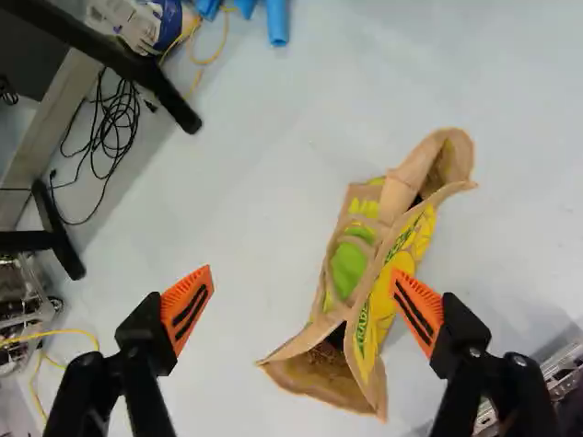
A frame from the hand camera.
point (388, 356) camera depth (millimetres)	551
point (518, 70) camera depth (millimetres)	480
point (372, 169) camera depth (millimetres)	589
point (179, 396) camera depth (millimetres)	790
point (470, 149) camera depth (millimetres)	286
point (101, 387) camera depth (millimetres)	101
